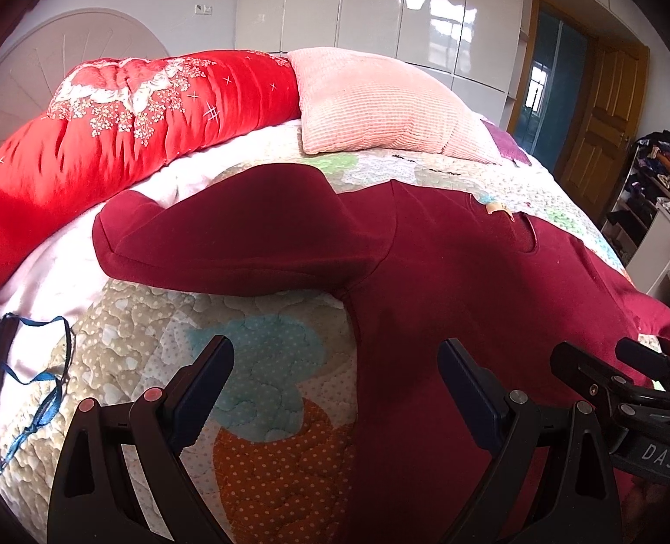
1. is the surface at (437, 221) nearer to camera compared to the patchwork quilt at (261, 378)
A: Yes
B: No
B: No
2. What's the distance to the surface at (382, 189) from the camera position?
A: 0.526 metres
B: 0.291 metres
B: 0.291 metres
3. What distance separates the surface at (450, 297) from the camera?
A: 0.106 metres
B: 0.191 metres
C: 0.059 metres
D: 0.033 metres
B: 0.191 metres
